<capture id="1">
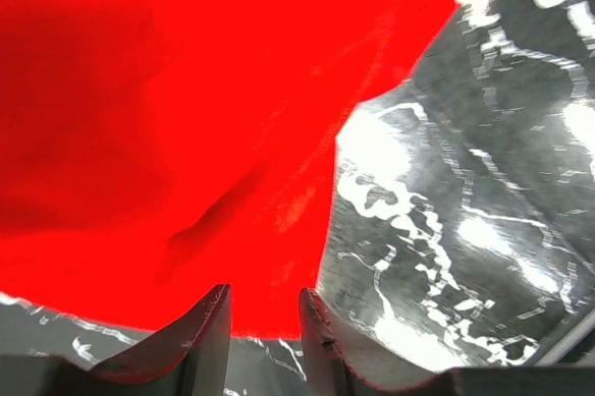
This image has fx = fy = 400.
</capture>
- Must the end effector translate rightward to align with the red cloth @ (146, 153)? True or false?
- False.
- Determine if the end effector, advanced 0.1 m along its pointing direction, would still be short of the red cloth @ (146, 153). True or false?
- False.
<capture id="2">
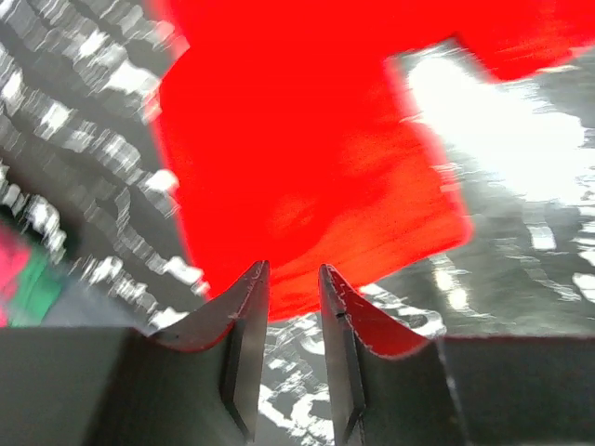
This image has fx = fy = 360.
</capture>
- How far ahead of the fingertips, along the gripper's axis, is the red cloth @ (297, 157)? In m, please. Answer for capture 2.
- 0.120 m.
